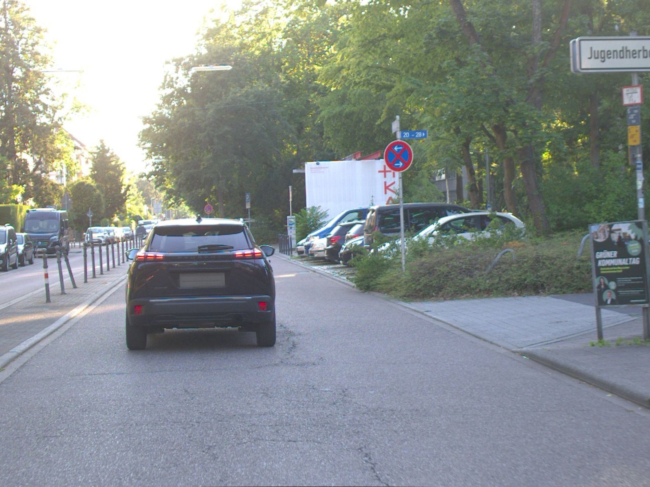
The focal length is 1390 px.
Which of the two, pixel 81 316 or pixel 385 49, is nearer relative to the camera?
pixel 81 316

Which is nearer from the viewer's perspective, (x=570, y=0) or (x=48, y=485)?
(x=48, y=485)

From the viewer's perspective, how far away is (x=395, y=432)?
10014 mm

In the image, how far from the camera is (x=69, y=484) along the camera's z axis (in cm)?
811

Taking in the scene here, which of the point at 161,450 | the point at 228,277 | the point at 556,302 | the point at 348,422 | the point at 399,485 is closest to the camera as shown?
the point at 399,485

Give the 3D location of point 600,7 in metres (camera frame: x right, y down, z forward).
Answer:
(6.28, -5.35, 31.75)

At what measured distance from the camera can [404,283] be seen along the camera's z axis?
26978 mm

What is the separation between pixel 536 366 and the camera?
14.1 metres

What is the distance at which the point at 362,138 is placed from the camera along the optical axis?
235 ft

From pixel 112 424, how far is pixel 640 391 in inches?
165

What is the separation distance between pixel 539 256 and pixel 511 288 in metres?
0.77

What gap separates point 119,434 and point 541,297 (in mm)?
13465

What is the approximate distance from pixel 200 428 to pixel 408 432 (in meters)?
1.50

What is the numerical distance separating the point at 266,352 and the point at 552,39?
52.7 feet

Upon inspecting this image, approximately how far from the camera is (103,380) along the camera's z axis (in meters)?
13.5

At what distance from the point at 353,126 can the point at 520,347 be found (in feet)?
179

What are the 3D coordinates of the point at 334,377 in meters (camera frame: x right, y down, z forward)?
(0.09, 1.28, 13.38)

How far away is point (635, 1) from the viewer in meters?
30.1

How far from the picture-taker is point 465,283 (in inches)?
956

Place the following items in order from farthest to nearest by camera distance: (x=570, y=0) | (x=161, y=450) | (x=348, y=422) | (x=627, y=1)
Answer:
(x=627, y=1) > (x=570, y=0) > (x=348, y=422) > (x=161, y=450)

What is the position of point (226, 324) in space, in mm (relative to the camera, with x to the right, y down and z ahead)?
(-1095, 888, 15417)

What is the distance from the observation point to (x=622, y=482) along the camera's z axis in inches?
316

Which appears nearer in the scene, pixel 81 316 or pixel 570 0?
pixel 81 316
